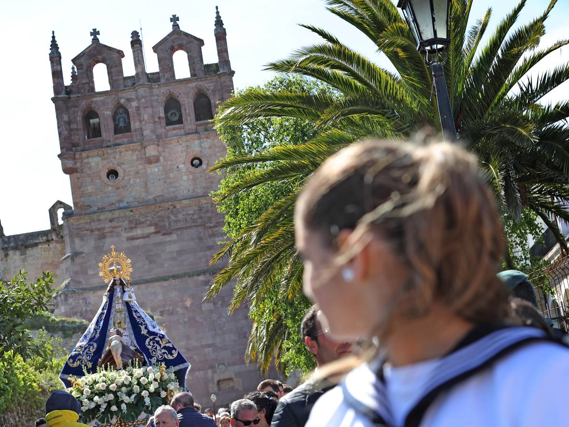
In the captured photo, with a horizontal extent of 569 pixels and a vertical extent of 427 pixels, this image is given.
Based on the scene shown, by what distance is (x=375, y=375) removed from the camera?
131cm

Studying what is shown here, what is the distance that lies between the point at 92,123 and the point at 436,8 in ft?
96.7

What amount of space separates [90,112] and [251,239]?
81.9ft

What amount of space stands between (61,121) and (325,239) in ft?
111

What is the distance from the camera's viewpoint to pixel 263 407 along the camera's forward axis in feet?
20.1

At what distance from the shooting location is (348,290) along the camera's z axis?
1.19m

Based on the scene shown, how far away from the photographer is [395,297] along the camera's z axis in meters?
1.15

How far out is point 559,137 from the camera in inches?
382

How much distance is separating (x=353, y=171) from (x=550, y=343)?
0.37m

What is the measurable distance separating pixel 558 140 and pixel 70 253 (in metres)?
25.9

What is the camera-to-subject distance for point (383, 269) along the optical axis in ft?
3.76

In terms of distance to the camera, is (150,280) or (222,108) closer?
(222,108)

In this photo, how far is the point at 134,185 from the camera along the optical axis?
33.6 m

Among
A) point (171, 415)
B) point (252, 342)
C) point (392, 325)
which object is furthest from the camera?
point (252, 342)

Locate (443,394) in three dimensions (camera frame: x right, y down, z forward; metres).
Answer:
(0.23, 0.26, 1.14)

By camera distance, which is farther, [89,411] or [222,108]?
[222,108]

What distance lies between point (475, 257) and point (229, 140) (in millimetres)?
22081

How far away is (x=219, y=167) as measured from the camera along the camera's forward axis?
11497 mm

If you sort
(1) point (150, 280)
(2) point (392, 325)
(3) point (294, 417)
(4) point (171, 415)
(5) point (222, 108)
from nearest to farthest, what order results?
1. (2) point (392, 325)
2. (3) point (294, 417)
3. (4) point (171, 415)
4. (5) point (222, 108)
5. (1) point (150, 280)

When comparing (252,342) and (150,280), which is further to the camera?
(150,280)

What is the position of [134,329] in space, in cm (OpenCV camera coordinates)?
(-249, 193, 1335)

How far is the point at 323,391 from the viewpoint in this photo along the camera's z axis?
3.77m

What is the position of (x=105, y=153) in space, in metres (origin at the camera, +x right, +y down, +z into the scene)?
(-7.47, -2.52, 33.63)
